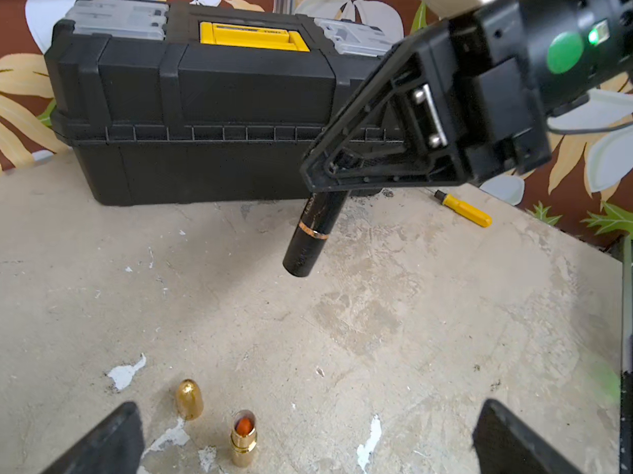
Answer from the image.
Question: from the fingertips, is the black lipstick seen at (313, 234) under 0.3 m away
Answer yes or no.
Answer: Yes

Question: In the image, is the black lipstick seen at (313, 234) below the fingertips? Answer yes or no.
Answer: No

